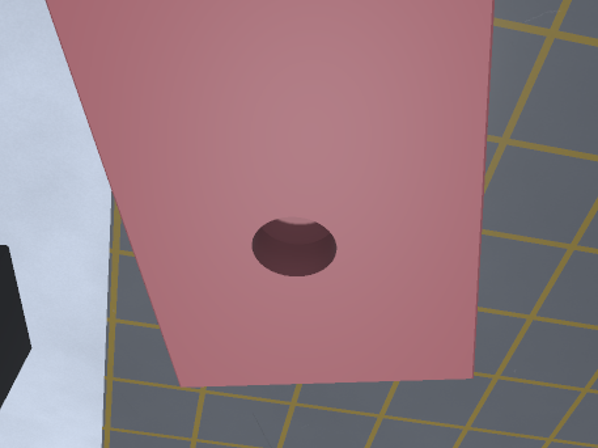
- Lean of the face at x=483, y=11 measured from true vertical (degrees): 90
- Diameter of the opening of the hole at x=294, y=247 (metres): 0.019
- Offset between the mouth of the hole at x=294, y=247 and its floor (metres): 0.010
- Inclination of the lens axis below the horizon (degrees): 46
